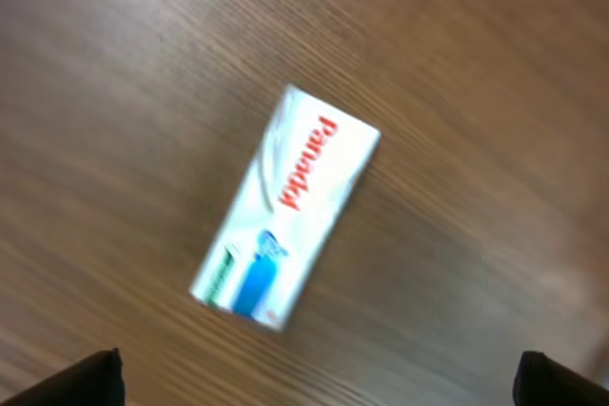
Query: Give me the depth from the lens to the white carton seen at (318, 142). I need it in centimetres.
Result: It's 19.7 centimetres away.
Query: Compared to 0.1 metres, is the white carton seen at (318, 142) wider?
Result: No
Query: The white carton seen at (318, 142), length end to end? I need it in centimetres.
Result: My estimate is 11.8 centimetres.
